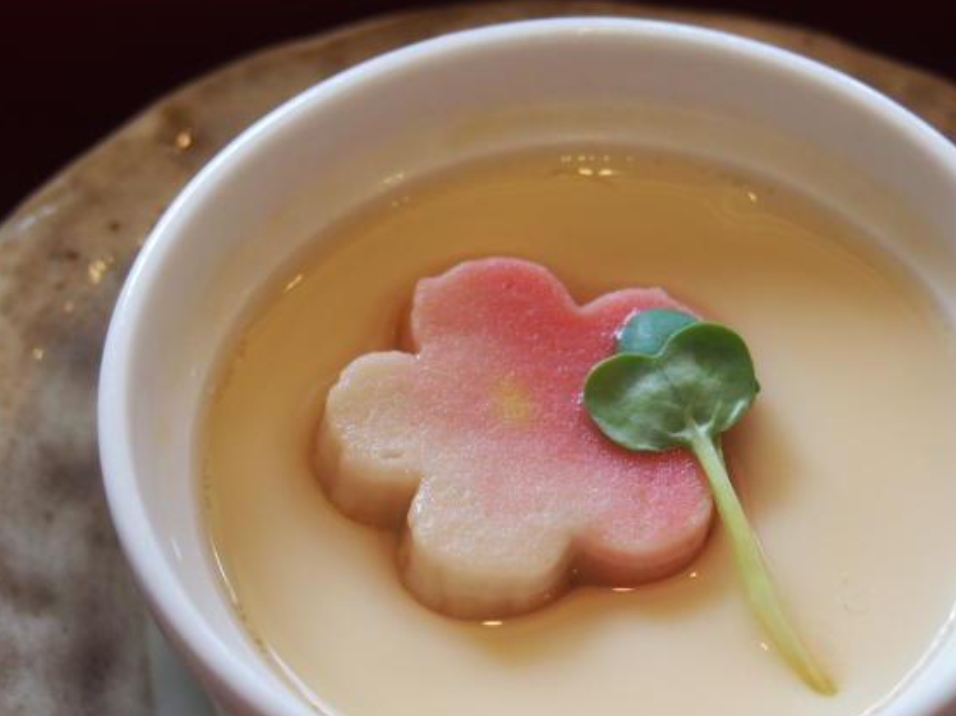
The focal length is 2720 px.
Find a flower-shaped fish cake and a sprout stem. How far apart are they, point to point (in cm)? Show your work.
Flower-shaped fish cake: pixel (506, 447), depth ≈ 22.5 cm
Sprout stem: pixel (754, 568), depth ≈ 21.8 cm
Offset across the image ≈ 2.2 cm
Depth offset = 22.5 - 21.8 = 0.7 cm
Total distance = √(offset across the image² + depth offset²) = √(2.2² + 0.7²) = 2.3 cm
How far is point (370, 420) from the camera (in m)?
0.226
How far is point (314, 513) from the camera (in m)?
0.228
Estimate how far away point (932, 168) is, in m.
0.232
